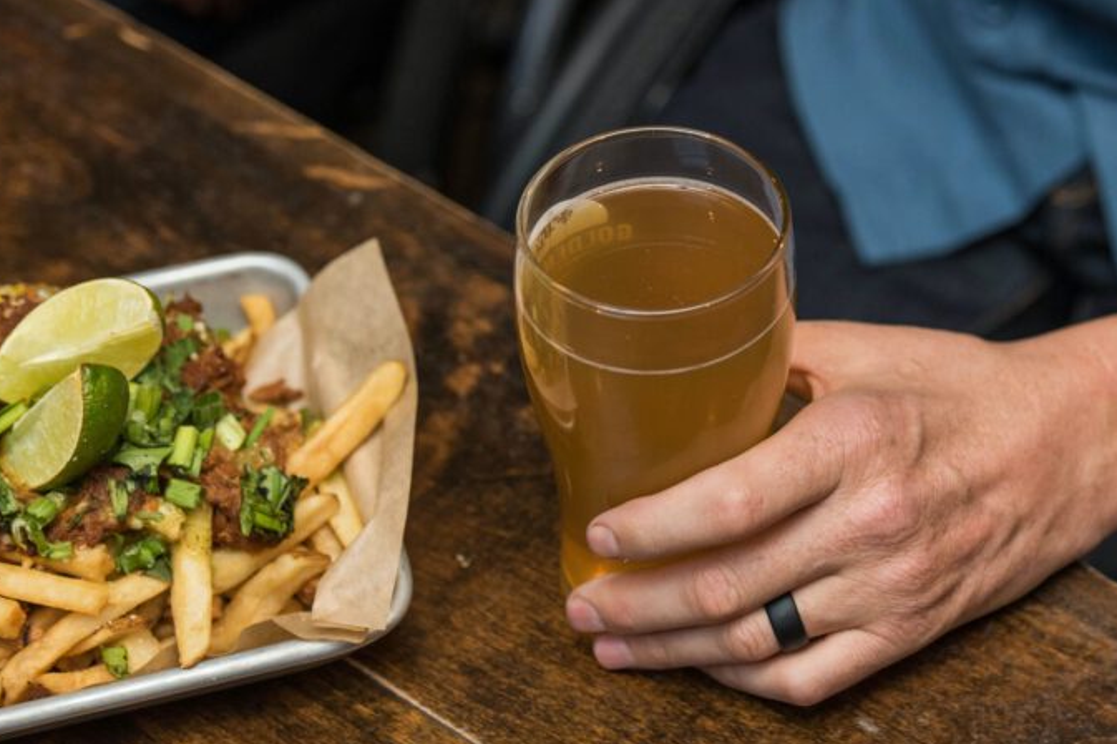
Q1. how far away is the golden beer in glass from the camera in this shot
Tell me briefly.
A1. 30.8 inches, roughly.

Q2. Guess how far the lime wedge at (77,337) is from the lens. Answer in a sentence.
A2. I'd say 33.1 inches.

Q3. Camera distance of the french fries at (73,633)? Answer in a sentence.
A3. I'd estimate 31.9 inches.

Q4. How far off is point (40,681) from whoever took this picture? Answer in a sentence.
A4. It's 31.8 inches away.

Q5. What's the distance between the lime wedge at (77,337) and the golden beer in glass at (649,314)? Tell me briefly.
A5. ~7.7 inches

